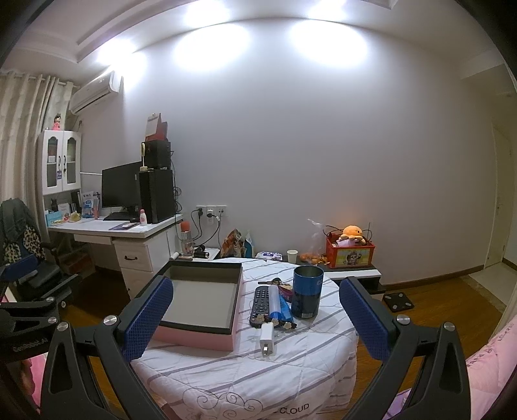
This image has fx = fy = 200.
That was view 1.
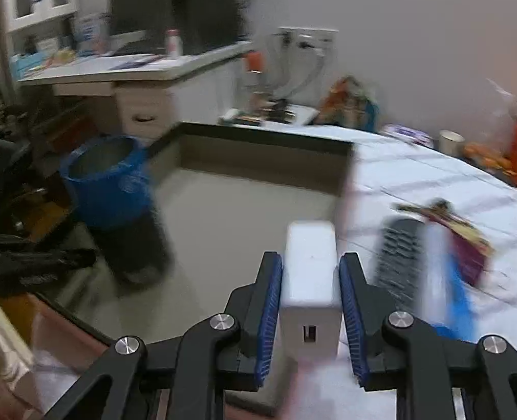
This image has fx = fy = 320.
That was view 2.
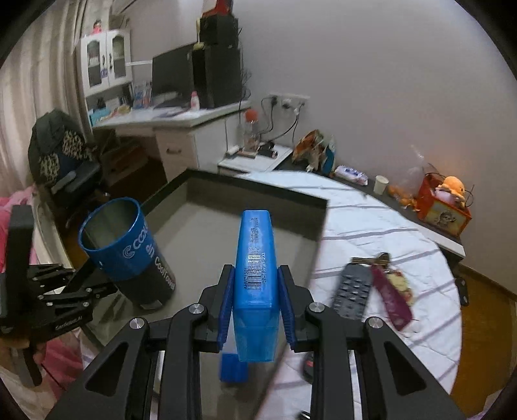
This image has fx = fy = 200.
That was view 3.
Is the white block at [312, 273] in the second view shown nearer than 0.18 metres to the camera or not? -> Yes.
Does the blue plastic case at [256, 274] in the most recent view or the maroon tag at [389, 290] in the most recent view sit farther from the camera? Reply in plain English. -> From the camera's viewpoint, the farther of the blue plastic case at [256, 274] in the most recent view and the maroon tag at [389, 290] in the most recent view is the maroon tag.
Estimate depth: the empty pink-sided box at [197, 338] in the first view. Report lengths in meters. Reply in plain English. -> The empty pink-sided box at [197, 338] in the first view lies at roughly 0.30 metres from the camera.
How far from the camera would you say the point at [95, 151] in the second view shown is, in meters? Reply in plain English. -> As far as I can tell, the point at [95, 151] in the second view shown is 0.23 metres from the camera.
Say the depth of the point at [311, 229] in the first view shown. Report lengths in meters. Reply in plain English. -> The point at [311, 229] in the first view shown appears at a camera distance of 1.42 metres.
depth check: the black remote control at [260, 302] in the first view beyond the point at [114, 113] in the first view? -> No.
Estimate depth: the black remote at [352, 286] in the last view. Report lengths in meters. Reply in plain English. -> The z-distance from the camera to the black remote at [352, 286] in the last view is 0.20 metres.
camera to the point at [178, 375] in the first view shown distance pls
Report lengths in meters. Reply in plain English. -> Along the camera's viewing axis, the point at [178, 375] in the first view shown is 0.24 metres out.
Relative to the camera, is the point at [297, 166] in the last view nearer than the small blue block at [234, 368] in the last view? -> No.
